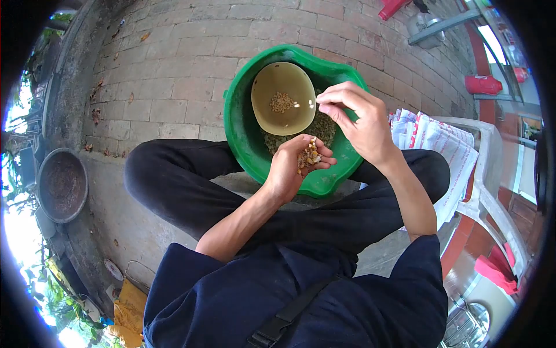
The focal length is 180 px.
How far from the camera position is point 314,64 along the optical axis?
0.454m

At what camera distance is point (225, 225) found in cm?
31.5

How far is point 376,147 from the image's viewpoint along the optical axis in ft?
0.686

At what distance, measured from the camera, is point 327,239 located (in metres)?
0.373

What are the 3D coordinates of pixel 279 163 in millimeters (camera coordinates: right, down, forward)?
(5, -16, 279)

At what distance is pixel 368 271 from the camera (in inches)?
30.73

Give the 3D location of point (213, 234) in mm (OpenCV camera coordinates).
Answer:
(-123, 120, 321)

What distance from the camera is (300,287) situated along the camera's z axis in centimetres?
23.9

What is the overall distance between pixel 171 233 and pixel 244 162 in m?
0.543

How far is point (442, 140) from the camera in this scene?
1.154 feet

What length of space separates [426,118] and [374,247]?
25.91 inches

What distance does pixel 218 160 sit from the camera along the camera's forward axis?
18.89 inches

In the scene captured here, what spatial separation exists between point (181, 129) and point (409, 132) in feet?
2.779

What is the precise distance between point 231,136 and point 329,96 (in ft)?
1.128

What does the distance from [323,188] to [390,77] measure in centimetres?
63.3

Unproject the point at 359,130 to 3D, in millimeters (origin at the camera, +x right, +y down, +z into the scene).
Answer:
(111, -57, 214)

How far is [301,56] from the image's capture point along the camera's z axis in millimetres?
436

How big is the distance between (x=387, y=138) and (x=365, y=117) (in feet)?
0.146
